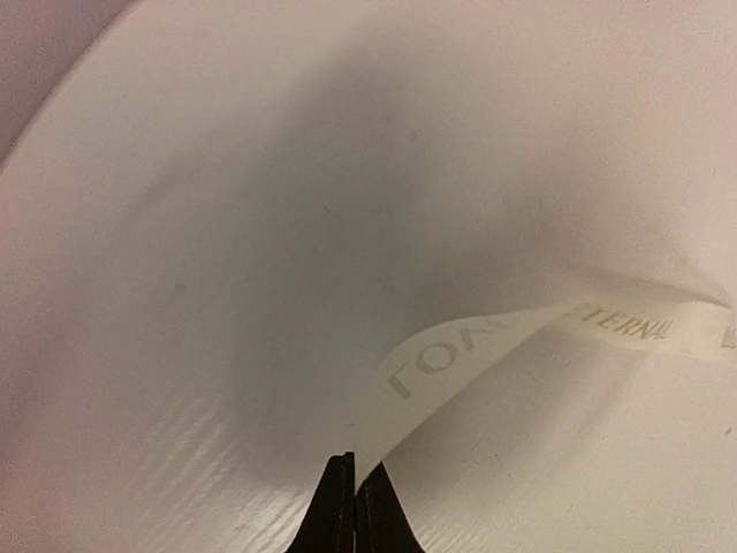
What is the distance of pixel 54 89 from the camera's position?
12.2 centimetres

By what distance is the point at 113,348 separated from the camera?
11.5cm

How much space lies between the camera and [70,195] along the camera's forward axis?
4.68 inches

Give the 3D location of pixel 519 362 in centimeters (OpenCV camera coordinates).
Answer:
(5.2, 3.0, 11.7)

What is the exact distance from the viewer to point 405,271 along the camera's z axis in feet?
0.39

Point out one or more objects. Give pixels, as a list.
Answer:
- cream band [484, 340]

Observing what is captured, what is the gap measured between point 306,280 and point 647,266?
0.412ft

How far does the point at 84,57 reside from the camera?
12.3 cm

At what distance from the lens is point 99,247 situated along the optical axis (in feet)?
0.39

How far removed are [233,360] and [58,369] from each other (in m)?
0.07

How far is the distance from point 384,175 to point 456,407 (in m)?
0.08

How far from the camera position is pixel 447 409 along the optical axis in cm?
11.6

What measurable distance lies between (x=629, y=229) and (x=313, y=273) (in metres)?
0.12

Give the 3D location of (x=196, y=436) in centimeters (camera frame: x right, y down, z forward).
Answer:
(-5.4, 5.5, 11.4)

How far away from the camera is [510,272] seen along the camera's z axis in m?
0.12
